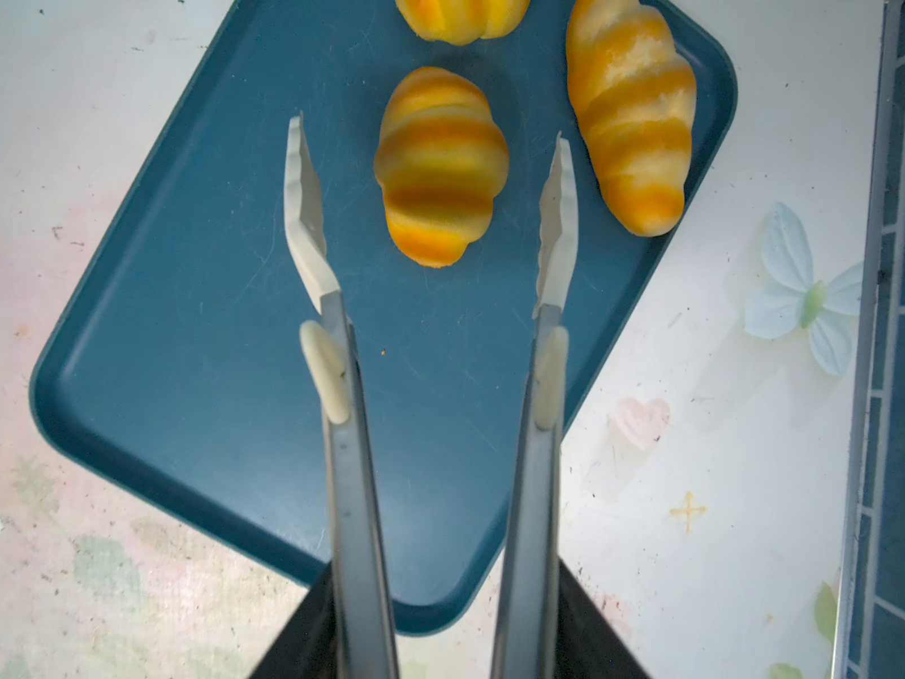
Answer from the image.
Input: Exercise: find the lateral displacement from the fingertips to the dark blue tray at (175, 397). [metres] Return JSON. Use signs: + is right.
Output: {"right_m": -0.148}
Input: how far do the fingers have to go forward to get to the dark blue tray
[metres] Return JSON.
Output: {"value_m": 0.125}
